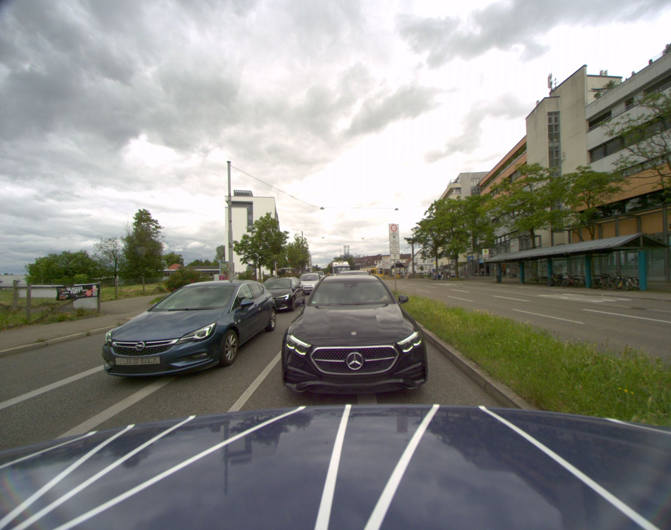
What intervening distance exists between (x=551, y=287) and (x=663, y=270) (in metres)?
8.12

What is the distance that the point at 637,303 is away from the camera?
12348 millimetres

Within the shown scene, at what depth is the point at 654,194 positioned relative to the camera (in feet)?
73.4

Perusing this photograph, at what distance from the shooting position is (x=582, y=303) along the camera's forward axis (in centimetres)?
1327

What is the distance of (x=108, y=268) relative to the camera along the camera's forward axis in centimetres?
4609

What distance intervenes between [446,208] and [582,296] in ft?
80.6

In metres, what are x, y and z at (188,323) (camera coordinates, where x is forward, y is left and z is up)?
(4.37, 2.39, -0.96)

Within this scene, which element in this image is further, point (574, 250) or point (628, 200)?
point (628, 200)

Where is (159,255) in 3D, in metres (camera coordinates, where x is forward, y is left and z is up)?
(51.07, 33.01, 1.73)

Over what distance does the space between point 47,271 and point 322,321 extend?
51.9 metres

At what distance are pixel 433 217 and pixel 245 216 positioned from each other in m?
53.1

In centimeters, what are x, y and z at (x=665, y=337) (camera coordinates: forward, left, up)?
(613, -846, -185)

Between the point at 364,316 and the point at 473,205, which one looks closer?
the point at 364,316

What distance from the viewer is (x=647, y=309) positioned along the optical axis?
10.9 meters

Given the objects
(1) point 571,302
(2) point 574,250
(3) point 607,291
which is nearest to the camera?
(1) point 571,302

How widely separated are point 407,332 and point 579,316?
33.0 feet

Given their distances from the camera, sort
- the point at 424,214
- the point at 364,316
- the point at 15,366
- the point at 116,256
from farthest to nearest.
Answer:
the point at 116,256, the point at 424,214, the point at 15,366, the point at 364,316

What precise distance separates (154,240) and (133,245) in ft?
32.5

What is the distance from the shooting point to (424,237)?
1593 inches

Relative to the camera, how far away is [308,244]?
56609 millimetres

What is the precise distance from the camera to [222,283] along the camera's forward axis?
3000cm

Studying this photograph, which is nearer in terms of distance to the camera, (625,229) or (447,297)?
(447,297)

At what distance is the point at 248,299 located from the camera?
19.4 ft
